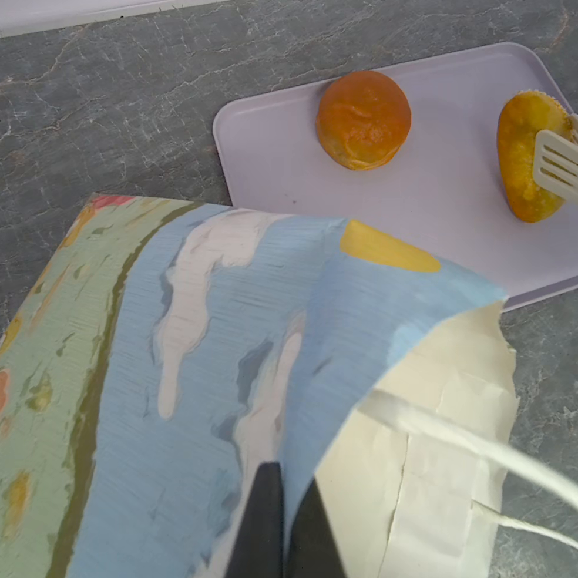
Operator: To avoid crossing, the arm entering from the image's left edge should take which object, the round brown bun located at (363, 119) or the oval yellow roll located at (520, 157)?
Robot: The round brown bun.
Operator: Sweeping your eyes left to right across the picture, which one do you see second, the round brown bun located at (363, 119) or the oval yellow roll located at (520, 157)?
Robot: The oval yellow roll.
